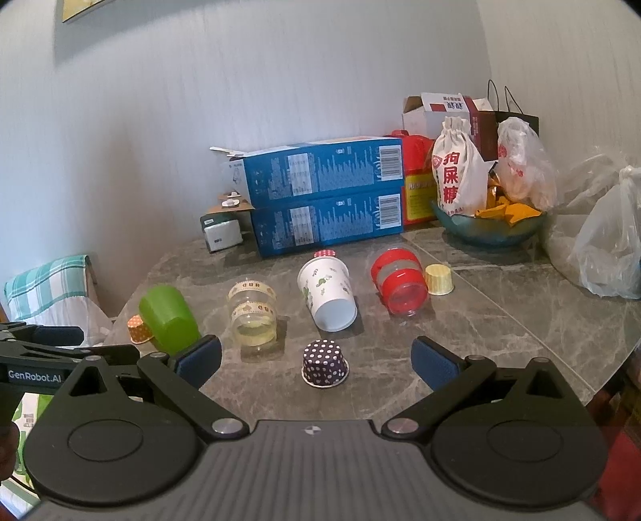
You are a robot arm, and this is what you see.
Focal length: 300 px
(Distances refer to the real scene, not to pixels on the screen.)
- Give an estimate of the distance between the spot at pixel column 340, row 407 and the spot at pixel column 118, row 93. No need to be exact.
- Around 896 mm.
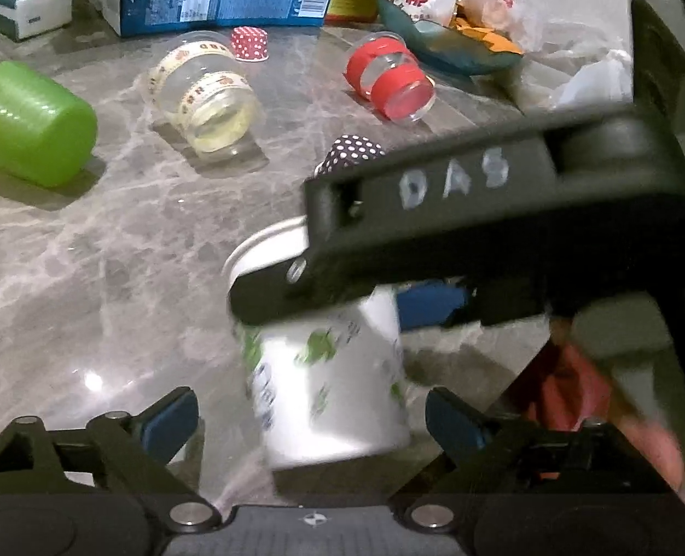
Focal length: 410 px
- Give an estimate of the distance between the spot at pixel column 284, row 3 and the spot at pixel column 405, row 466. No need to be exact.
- Around 563 mm.
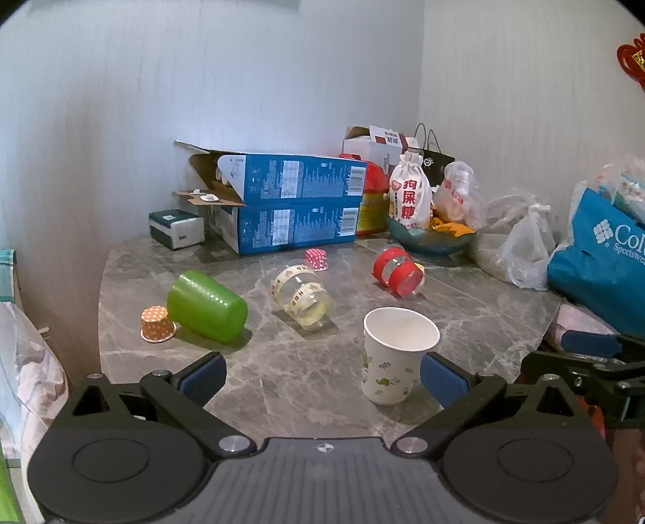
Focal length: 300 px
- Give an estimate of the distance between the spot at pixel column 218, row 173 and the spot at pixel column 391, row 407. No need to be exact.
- Around 666 mm.
